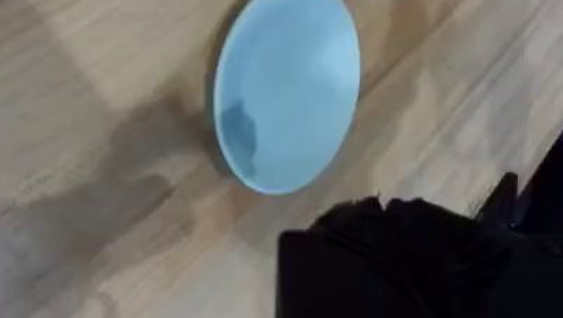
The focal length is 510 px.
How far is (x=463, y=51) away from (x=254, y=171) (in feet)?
0.828

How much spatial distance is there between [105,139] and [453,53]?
310 mm

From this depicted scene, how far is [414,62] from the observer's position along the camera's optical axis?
38.1 centimetres

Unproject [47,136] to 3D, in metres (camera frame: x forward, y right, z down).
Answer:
(0.191, -0.088, -0.008)

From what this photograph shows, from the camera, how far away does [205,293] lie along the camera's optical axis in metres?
0.275

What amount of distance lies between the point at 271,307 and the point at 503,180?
14.80 inches

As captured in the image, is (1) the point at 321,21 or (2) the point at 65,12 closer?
(2) the point at 65,12

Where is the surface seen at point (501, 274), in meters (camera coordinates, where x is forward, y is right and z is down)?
(0.148, 0.063, 0.033)

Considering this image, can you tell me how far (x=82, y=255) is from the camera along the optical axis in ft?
0.701

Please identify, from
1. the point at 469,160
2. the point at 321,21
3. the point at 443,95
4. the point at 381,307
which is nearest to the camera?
the point at 381,307

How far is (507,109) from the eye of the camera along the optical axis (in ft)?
1.789

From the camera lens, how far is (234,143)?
0.256 m

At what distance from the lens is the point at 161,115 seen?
0.228m

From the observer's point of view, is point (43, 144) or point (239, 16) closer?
point (43, 144)

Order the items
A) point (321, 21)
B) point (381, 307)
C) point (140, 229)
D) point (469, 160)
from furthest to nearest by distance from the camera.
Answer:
point (469, 160) → point (321, 21) → point (140, 229) → point (381, 307)

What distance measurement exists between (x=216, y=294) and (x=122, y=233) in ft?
0.255

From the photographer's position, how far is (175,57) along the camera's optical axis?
0.226 m

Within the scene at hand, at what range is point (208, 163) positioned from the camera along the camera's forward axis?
0.254m

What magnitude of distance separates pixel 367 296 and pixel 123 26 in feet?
0.461

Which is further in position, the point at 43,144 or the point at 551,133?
the point at 551,133

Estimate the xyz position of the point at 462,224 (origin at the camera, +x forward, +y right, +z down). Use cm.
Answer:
(17.1, 5.9, 2.1)

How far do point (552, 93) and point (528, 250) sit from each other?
0.567 metres

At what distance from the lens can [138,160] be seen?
22.4 centimetres
